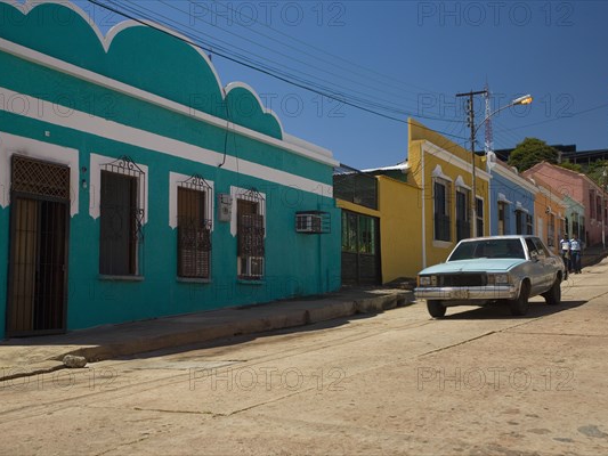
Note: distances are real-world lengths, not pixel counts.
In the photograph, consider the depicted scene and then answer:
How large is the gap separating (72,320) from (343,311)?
6.09 meters

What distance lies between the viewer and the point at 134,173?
12.0 metres

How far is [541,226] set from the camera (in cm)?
4185

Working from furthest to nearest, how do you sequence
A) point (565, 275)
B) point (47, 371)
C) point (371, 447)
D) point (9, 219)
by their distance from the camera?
point (565, 275) > point (9, 219) > point (47, 371) > point (371, 447)

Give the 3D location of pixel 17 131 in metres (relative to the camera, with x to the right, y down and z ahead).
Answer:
(-4.22, -1.42, 9.82)

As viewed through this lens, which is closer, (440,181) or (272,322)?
(272,322)

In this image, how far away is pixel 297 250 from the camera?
1689 cm

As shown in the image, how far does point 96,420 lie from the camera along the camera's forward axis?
16.8 ft

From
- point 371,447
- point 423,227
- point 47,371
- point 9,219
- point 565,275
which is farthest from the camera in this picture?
point 423,227

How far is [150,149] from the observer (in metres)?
12.4

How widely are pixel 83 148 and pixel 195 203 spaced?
10.4 ft

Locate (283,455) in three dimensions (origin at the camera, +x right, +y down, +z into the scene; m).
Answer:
(-0.13, 1.40, 4.09)

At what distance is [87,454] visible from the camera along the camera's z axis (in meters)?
4.24

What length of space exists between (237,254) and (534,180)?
30.2 m

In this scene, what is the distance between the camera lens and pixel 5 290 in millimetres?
9521

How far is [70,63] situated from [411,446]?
8.93 m

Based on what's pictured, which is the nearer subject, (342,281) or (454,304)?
(454,304)

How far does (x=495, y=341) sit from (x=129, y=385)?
465 centimetres

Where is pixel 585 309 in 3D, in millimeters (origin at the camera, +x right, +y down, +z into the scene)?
(5236, 1516, 12413)

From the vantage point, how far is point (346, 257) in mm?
19271

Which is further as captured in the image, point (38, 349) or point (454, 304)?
point (454, 304)

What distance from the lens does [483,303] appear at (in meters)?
11.9

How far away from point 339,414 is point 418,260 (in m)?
18.9
